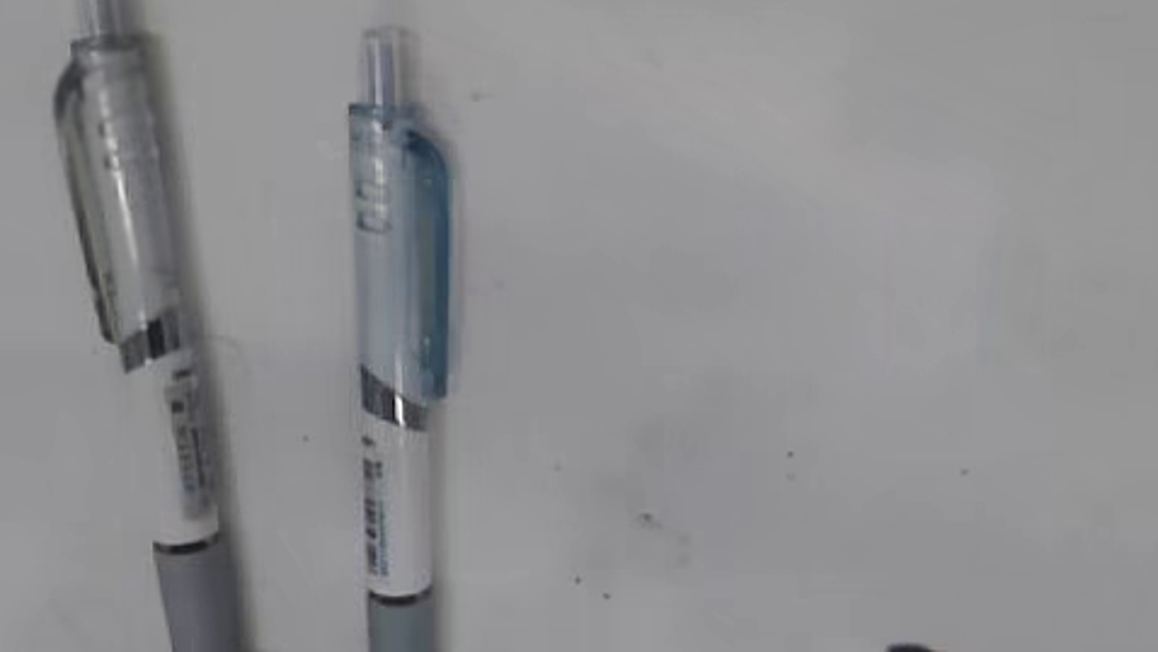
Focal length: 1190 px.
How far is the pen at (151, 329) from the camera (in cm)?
19.8
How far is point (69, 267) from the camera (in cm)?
20.5
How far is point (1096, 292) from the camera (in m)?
0.204
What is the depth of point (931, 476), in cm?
21.5
